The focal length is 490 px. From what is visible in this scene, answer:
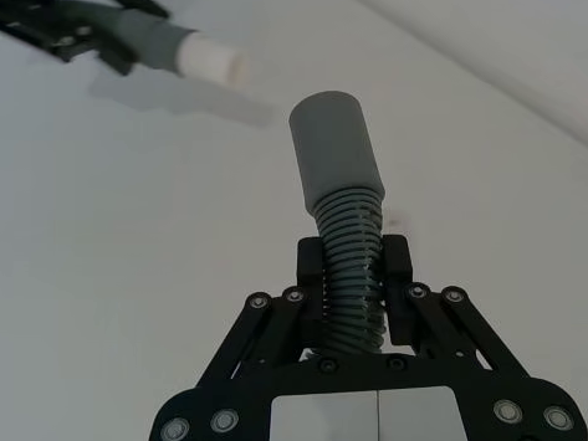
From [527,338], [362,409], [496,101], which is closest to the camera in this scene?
[362,409]

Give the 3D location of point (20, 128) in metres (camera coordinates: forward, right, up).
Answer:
(0.314, -0.169, 0.058)

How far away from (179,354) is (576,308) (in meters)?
0.19

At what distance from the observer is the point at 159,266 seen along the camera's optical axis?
0.26 m

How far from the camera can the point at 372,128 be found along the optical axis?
302 mm

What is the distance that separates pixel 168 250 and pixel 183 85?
0.410ft

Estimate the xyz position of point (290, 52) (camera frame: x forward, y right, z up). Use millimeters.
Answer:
(349, -3, 121)

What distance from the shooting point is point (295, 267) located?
0.25 metres

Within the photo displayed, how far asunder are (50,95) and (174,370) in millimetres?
211

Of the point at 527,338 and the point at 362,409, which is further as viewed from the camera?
the point at 527,338

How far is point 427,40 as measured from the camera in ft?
1.16

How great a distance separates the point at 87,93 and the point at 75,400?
199 millimetres

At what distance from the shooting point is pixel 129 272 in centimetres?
25.7

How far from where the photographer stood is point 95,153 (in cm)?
30.1

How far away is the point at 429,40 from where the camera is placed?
35.1 centimetres

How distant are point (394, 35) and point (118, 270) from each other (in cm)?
25.7

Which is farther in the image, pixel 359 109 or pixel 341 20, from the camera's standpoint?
pixel 341 20

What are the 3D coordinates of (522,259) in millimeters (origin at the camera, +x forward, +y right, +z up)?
(248, 120, -20)

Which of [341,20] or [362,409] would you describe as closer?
[362,409]

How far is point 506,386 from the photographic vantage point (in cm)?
10.8

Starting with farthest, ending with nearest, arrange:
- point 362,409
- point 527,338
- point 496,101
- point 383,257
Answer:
point 496,101 → point 527,338 → point 383,257 → point 362,409

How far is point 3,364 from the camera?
0.766 ft
